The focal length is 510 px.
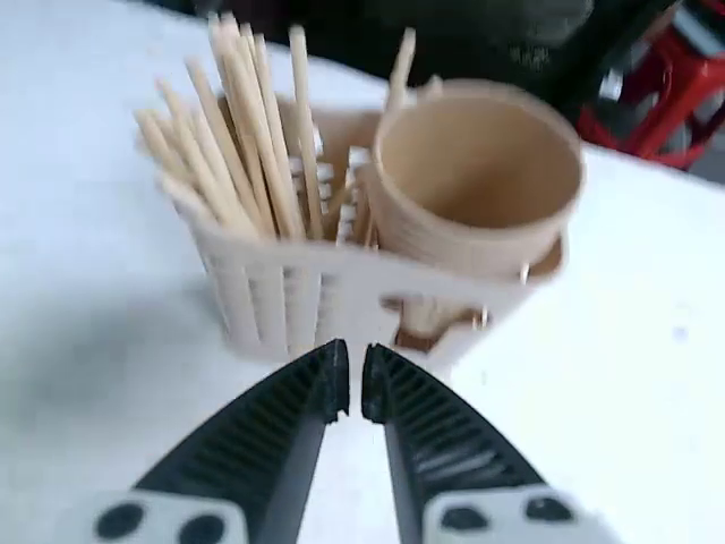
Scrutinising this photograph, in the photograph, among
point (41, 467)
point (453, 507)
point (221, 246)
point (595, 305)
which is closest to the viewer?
point (453, 507)

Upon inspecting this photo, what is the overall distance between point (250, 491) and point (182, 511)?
11 mm

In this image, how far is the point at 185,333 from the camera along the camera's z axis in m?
0.33

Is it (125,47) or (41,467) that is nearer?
(41,467)

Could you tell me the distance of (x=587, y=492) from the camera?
316 mm

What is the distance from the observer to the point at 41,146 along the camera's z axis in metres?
0.38

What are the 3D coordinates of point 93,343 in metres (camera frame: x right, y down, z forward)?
(-0.170, 0.044, 0.312)

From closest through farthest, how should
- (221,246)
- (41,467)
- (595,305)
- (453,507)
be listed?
(453,507)
(221,246)
(41,467)
(595,305)

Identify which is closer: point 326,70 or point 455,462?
point 455,462

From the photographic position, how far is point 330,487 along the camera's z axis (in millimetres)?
296

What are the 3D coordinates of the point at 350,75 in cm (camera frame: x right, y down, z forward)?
(-2.0, -17.9, 46.5)

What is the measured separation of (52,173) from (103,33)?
0.16 metres

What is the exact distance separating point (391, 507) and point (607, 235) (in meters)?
0.27

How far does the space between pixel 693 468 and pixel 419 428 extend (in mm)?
324

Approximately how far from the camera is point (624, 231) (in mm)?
423

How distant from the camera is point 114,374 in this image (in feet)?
1.00

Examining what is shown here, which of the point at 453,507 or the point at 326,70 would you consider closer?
the point at 453,507

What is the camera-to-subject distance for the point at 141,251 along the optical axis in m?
0.35

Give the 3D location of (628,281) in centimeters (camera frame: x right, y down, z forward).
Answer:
(19.9, 0.7, 39.9)

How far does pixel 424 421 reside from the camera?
0.10 m

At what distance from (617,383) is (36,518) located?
1.184ft

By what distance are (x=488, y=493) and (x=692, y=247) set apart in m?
0.43

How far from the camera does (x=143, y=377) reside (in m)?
0.31
